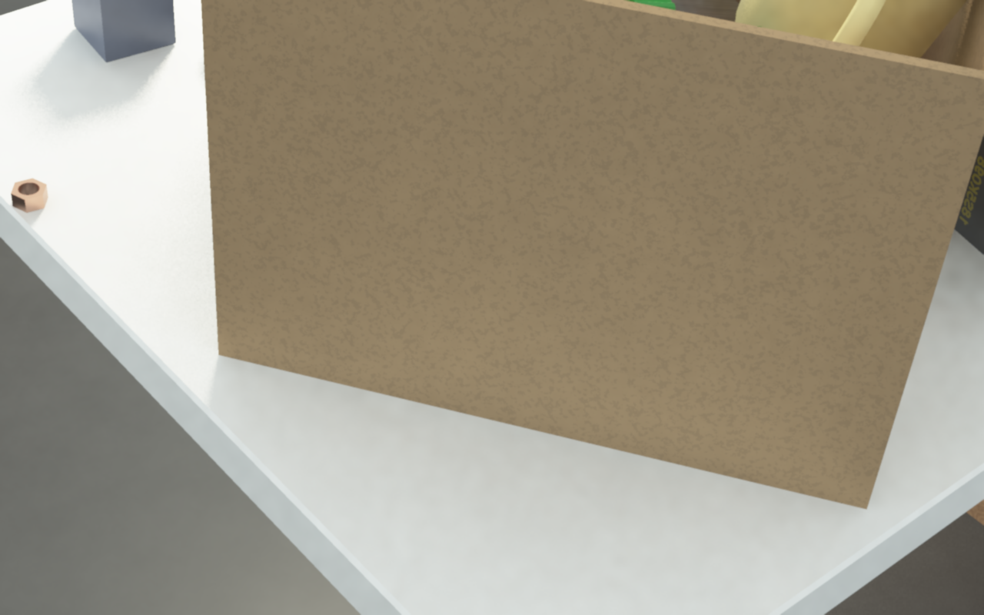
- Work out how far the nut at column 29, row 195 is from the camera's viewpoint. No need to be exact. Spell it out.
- thirty-three inches
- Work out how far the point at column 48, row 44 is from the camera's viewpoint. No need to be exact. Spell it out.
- thirty-eight inches
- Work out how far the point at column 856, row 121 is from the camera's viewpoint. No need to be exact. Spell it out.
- twenty-four inches
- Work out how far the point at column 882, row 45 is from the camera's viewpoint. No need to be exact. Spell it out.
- twenty-seven inches
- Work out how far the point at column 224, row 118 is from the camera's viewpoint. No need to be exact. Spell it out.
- twenty-seven inches
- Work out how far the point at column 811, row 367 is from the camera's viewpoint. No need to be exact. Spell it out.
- twenty-seven inches
